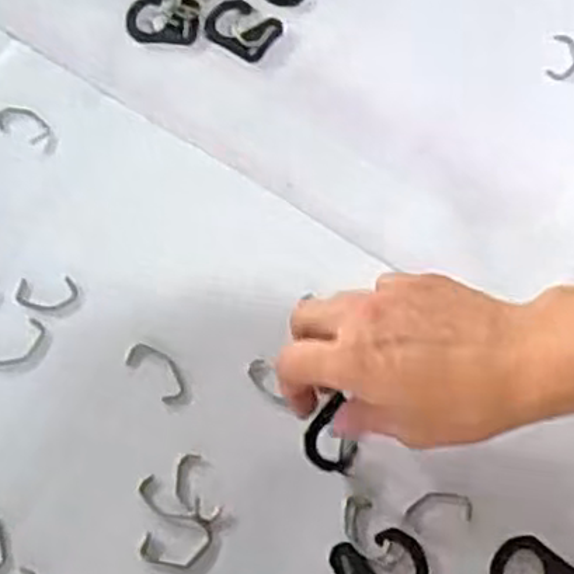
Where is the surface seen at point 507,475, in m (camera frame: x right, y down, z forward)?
(0.109, 0.093, 0.478)

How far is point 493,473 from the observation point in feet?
1.565

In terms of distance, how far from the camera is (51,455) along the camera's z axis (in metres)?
0.464

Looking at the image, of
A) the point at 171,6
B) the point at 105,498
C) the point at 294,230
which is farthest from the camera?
the point at 171,6

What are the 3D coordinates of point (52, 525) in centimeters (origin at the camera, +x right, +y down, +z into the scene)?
(-11.2, 11.4, 45.1)

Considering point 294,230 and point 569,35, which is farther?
point 569,35

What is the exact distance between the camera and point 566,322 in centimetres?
36.3

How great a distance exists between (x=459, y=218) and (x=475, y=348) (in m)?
0.178

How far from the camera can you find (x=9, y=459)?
46.0 centimetres

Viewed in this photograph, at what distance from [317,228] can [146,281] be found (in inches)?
3.88

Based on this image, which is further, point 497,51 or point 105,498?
point 497,51

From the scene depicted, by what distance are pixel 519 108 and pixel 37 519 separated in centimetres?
36.1

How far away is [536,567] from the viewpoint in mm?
462

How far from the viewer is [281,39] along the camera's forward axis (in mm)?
582

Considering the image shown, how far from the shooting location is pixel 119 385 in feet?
1.584

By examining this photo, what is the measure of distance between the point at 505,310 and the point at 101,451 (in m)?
0.210

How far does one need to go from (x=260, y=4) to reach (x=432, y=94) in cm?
12.1

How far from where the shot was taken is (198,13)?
0.586 m

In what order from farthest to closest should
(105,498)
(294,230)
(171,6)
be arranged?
(171,6) → (294,230) → (105,498)

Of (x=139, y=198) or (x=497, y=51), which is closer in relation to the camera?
(x=139, y=198)

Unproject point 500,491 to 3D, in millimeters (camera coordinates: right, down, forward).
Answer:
(105, 101, 474)

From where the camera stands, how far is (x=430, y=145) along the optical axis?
0.561 metres

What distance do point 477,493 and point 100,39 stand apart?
0.342 m
